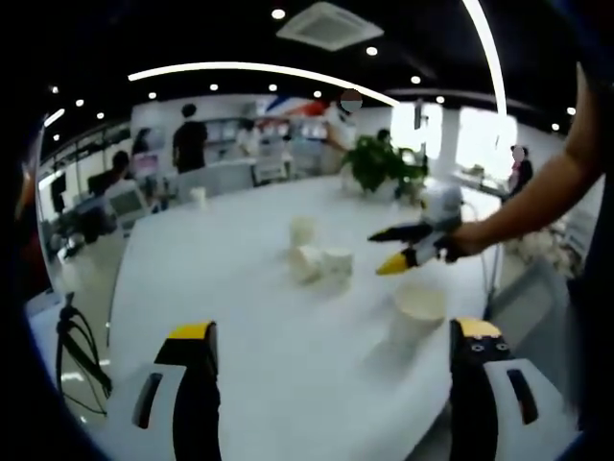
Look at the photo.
### Say which is more distant from the camera: the point at x=402, y=208 or the point at x=324, y=282.
point at x=402, y=208

### Which is the far one, the point at x=473, y=298 or the point at x=493, y=273?
point at x=493, y=273

### Which one is deeper in the image, the point at x=219, y=210 or the point at x=272, y=367?
point at x=219, y=210

### What is the depth value of the point at x=366, y=274 in centimetres? Roughly is fine.
43

